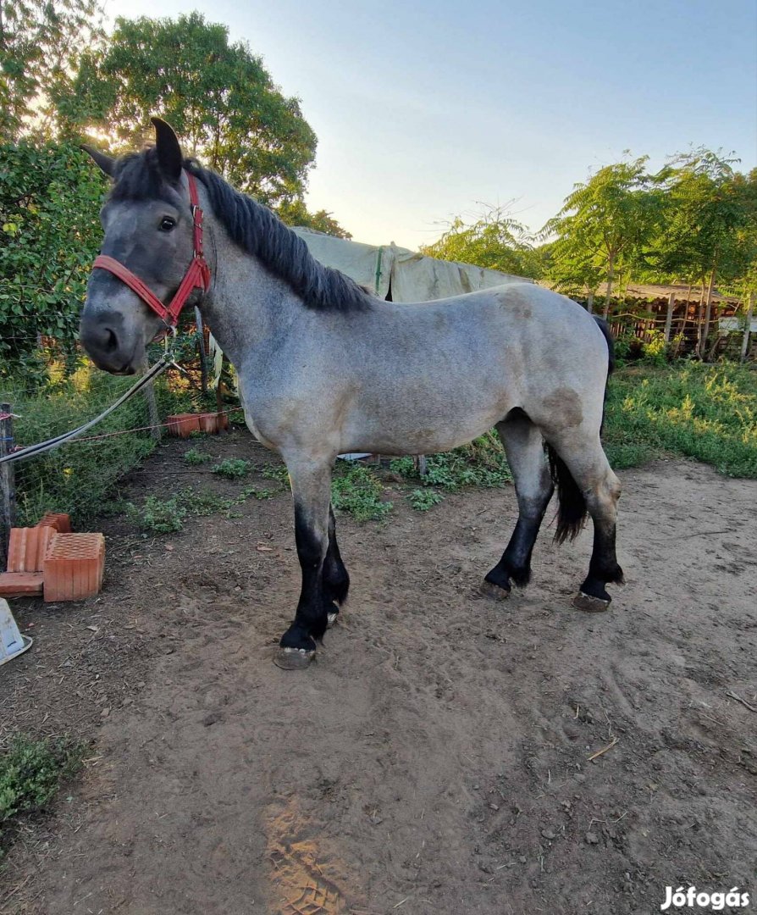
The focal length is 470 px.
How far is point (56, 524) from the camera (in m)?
3.332
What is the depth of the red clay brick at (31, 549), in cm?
293.6
